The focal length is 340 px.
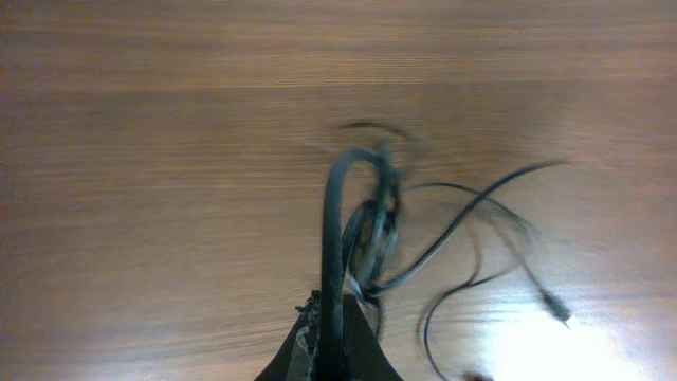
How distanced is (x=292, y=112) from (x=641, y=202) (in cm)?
42.0

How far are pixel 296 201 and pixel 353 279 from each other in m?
0.102

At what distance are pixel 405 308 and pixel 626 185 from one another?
0.300 metres

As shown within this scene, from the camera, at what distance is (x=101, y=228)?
334 millimetres

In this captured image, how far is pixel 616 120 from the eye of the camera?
0.399 metres

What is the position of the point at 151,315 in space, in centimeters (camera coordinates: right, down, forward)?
(-18.7, 12.4, 33.9)

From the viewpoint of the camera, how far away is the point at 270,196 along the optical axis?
352 millimetres

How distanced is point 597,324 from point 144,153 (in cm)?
53.3

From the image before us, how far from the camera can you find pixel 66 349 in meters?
0.330

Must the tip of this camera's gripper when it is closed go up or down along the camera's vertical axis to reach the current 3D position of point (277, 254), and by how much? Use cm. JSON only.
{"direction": "down", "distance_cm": 3.2}

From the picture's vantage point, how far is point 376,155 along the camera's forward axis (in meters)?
0.365

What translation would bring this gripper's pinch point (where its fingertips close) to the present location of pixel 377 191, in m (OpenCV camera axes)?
(0.041, -0.034, 0.270)

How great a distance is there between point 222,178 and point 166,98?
3.79 inches

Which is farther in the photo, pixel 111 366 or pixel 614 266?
pixel 614 266

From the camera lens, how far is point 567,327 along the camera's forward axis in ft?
1.285

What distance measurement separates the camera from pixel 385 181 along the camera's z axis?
14.42 inches

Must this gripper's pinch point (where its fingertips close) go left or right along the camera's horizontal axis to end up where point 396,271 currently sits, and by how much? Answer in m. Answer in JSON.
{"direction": "right", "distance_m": 0.062}

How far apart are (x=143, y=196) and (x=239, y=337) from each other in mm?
171

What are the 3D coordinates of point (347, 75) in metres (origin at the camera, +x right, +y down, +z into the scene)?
(0.008, -0.121, 0.362)

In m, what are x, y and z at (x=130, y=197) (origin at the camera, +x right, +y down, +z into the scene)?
(-0.206, 0.006, 0.337)

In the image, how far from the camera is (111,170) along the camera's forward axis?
0.335 m

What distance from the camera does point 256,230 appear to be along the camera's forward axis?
0.351 m

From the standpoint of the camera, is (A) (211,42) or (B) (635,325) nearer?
(A) (211,42)

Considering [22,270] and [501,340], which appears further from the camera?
[501,340]

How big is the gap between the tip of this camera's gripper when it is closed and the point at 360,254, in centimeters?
27.2
